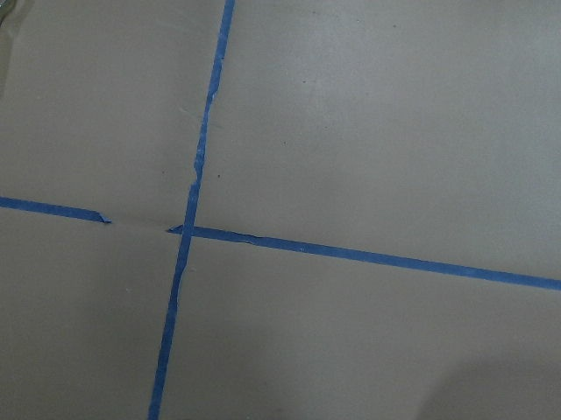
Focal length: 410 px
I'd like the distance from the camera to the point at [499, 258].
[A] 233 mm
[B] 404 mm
B
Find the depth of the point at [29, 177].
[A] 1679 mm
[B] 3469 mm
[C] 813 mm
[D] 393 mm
D
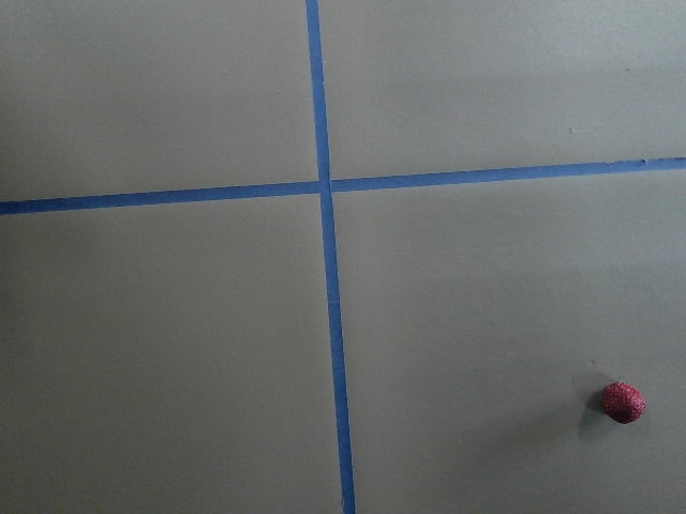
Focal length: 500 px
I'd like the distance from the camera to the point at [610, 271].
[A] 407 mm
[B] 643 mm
A
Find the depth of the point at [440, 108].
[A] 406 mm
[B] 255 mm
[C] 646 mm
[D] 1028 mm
A
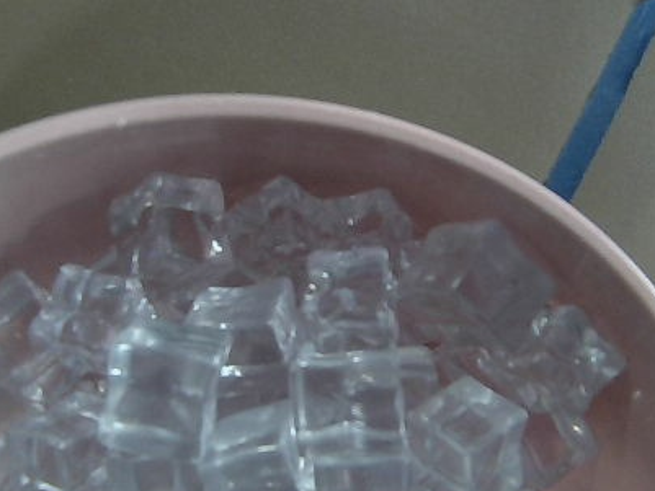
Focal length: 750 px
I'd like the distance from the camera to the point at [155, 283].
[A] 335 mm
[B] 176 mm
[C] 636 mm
B
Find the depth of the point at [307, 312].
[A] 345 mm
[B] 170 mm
B
